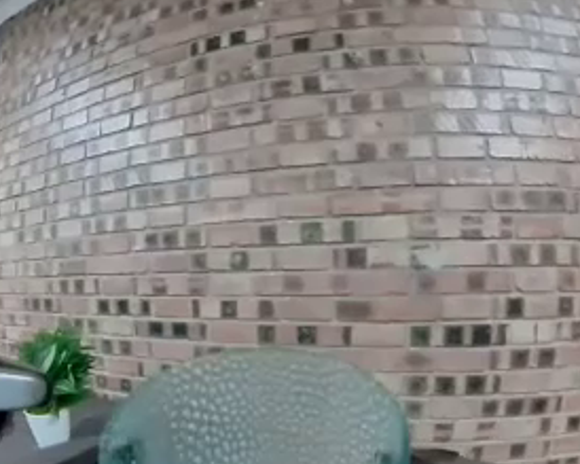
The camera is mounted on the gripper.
[INFO] proximity winner pixel 365,405 vs pixel 354,85: Pixel 365,405
[INFO] which nearer pixel 468,437 vs pixel 100,270: Pixel 468,437
[INFO] closest between pixel 113,90 and pixel 496,340: Pixel 496,340
